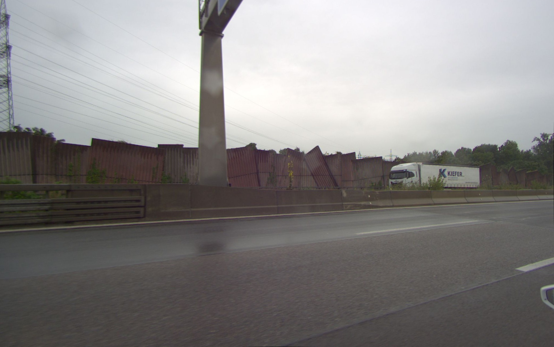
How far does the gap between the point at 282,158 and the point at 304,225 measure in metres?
28.2

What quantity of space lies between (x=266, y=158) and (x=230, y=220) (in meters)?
26.7

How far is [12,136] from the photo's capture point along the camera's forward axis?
79.3 ft

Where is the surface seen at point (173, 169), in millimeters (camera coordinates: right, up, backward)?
(-11269, 673, -30208)

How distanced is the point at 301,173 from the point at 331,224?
96.0 ft

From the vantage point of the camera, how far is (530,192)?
23.6 metres

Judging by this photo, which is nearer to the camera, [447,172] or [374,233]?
[374,233]

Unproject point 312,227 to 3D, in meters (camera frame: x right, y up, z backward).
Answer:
(0.97, -1.44, -8.32)

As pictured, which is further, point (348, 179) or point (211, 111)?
point (348, 179)

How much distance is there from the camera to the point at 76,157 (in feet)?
86.3

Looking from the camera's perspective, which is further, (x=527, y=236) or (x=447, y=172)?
(x=447, y=172)

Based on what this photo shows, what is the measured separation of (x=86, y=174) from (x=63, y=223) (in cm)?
2157

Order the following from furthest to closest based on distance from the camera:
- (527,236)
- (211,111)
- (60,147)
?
(60,147) > (211,111) > (527,236)

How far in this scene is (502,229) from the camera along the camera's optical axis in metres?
8.47

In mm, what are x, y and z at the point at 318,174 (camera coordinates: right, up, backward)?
(5409, 118, -39120)

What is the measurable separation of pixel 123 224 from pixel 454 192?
1862 centimetres

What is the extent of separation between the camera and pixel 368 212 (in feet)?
38.1

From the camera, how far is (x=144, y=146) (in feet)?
94.4

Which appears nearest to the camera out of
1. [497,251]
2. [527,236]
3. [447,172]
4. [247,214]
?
[497,251]

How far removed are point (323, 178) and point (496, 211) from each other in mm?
27039

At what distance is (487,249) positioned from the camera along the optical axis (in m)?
5.92

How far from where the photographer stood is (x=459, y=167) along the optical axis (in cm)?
3970

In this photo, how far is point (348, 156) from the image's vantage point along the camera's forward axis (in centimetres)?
4222
